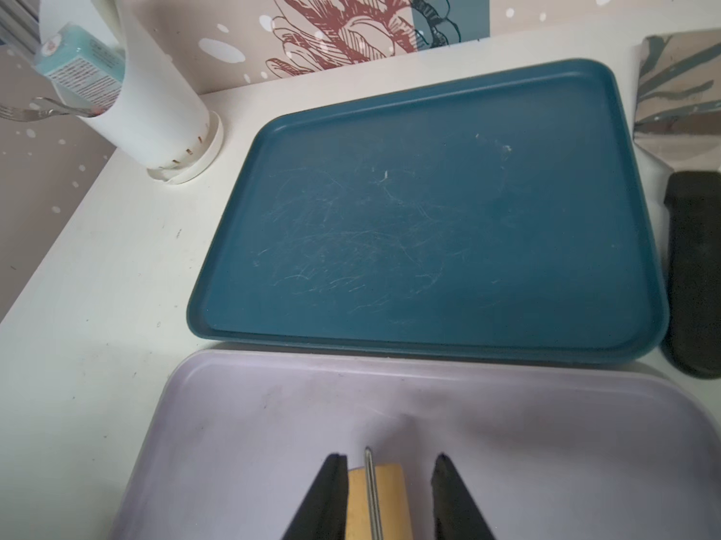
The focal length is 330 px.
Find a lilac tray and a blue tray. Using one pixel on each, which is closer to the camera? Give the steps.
Lilac tray: at (588, 456), depth ≈ 18.4 cm
Blue tray: at (434, 221), depth ≈ 27.9 cm
Comparison: 18.4 < 27.9
Answer: lilac tray
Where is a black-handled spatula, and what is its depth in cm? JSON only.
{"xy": [685, 109], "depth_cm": 25.9}
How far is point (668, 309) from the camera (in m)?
0.195
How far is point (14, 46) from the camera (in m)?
0.463
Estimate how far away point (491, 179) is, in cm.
28.1
